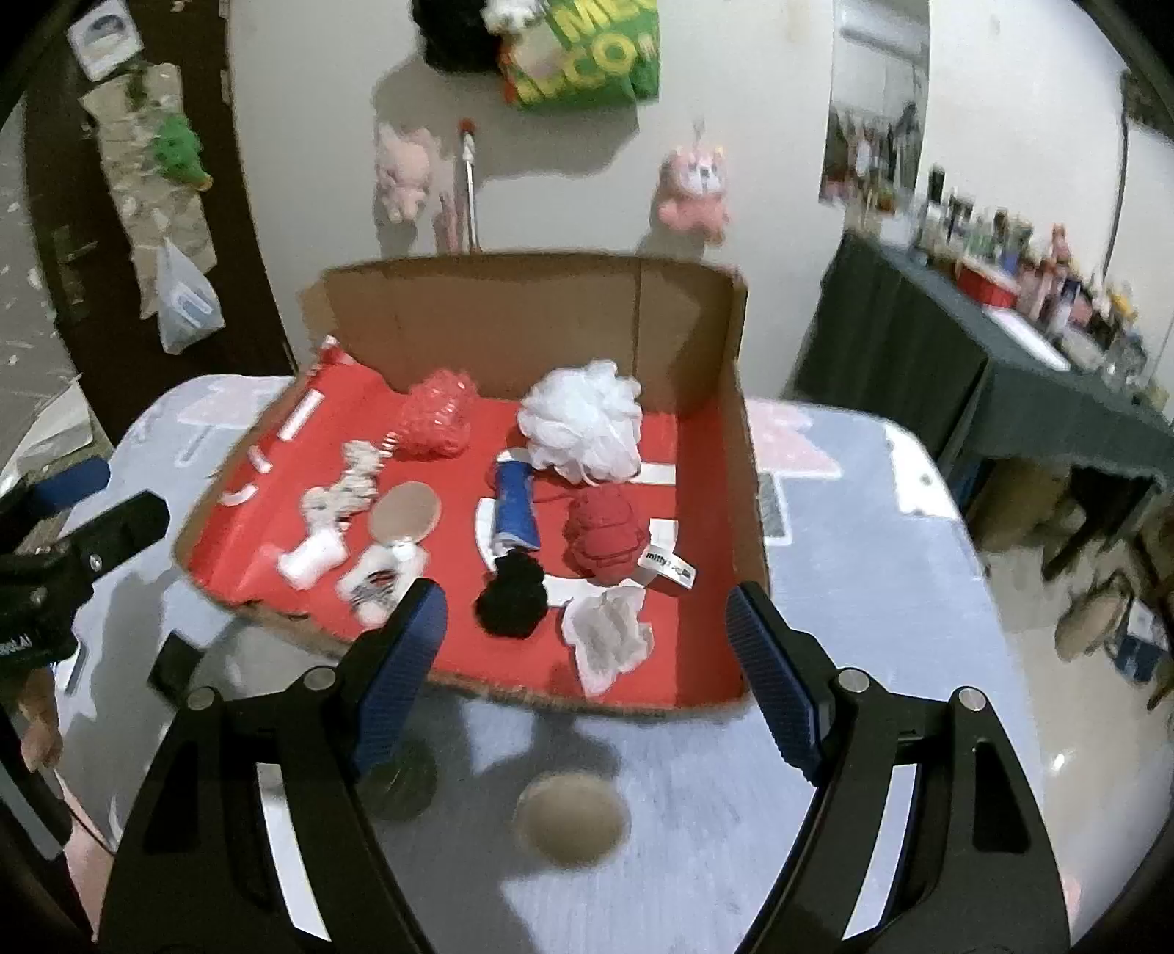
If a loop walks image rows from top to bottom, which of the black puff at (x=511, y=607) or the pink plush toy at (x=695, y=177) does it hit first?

the pink plush toy

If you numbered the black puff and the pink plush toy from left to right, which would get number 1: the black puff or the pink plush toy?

the black puff

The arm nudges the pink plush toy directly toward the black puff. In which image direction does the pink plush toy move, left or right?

left

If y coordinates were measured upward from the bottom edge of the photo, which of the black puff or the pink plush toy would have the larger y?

the pink plush toy

